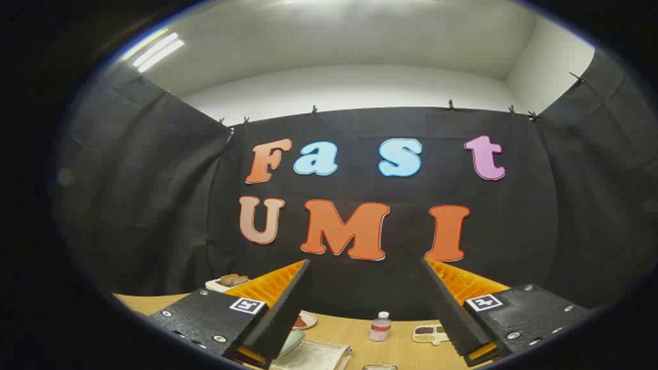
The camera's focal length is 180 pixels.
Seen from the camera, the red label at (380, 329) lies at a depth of 42.1cm.
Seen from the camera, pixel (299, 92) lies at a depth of 116.7cm.
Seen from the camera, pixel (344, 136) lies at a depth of 82.7cm.
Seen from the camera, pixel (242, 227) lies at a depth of 89.8cm.
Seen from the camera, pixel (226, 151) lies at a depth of 105.5cm.
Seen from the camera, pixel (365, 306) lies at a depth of 59.7cm.
